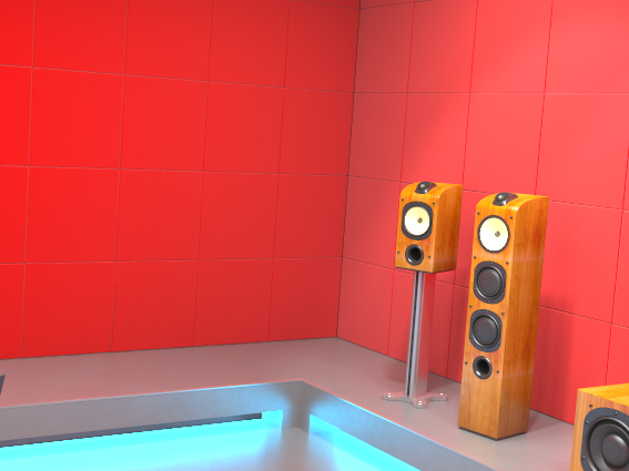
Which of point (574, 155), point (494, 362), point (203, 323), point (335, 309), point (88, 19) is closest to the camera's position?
point (494, 362)

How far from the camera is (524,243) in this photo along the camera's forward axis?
4.23 m

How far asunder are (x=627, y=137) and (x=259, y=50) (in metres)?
2.13

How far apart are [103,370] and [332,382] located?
1.16 m

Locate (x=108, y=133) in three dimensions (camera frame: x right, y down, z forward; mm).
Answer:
(-1087, -539, 5108)

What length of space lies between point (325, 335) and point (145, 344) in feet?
3.97

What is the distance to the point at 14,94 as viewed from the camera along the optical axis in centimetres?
480

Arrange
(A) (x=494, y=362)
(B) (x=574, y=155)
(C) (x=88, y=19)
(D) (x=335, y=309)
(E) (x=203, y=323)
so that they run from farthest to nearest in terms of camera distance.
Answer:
(D) (x=335, y=309)
(E) (x=203, y=323)
(C) (x=88, y=19)
(B) (x=574, y=155)
(A) (x=494, y=362)

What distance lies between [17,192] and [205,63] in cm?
127

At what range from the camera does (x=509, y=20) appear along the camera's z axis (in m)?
4.92

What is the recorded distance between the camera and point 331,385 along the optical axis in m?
4.97

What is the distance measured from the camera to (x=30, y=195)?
4912mm

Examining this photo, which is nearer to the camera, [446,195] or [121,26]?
[446,195]

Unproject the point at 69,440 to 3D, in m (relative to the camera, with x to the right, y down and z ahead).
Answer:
(-1.15, 0.96, 4.55)

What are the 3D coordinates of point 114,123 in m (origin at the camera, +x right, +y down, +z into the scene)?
(-1.05, -0.59, 5.13)

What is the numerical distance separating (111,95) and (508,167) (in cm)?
206

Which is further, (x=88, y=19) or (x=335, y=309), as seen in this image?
(x=335, y=309)

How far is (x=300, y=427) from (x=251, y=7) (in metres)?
2.32

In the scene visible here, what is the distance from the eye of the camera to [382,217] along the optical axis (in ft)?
18.9

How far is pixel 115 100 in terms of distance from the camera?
5.11m

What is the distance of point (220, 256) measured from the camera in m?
5.59

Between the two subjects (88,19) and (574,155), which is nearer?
(574,155)

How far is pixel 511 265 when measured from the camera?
419 cm
